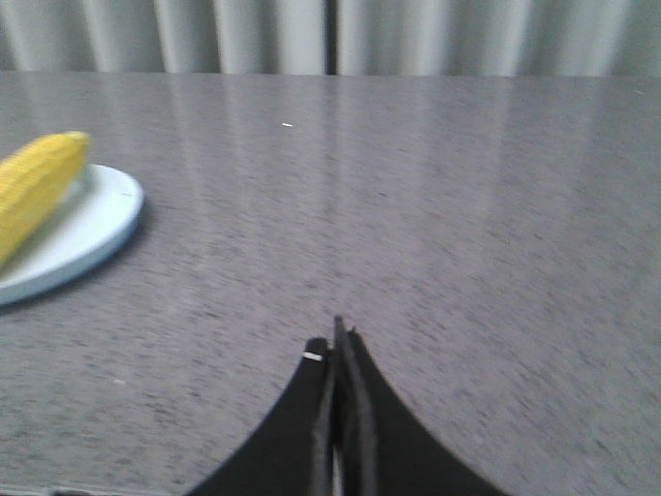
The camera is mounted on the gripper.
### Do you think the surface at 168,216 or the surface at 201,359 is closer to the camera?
The surface at 201,359 is the nearer one.

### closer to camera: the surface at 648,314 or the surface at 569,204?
The surface at 648,314, I think.

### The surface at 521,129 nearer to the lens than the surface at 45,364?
No

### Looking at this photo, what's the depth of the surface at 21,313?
Somewhere near 31.1 cm.

